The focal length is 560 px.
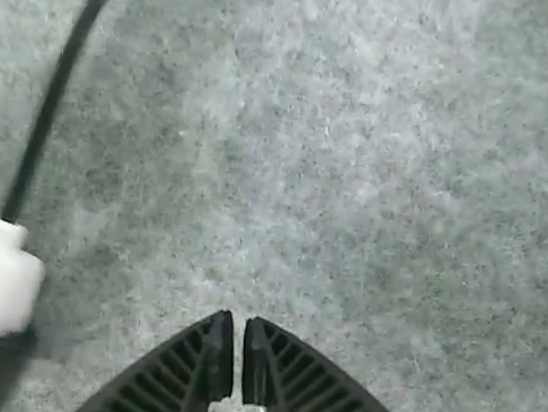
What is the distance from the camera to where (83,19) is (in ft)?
0.599

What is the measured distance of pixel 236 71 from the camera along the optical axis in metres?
0.182

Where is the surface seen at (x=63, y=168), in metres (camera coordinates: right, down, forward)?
(-0.066, -0.012, 0.179)

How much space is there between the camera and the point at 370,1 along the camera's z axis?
0.605 feet

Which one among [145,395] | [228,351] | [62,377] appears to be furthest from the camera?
[62,377]

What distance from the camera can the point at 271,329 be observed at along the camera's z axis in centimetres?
12.3

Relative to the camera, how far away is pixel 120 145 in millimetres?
179

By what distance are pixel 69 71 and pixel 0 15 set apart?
28 mm

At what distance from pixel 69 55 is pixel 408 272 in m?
0.128

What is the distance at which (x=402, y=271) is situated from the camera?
0.177 m

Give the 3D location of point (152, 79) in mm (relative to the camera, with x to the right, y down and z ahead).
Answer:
(-39, -40, 181)

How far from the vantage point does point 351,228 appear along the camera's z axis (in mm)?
178

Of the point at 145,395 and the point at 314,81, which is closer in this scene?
the point at 145,395

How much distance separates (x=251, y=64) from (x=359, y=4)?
0.131 ft

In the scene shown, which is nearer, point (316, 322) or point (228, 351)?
point (228, 351)

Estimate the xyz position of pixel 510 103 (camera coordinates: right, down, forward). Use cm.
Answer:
(7.6, -3.3, 18.2)

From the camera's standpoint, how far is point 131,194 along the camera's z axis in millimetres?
178

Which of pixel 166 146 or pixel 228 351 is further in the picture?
pixel 166 146

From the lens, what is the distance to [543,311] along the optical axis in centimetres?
17.7

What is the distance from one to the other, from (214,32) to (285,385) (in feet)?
0.395

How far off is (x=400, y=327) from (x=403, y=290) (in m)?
0.012

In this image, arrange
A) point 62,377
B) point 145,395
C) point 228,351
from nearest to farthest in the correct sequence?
point 145,395, point 228,351, point 62,377

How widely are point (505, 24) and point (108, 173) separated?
0.136m
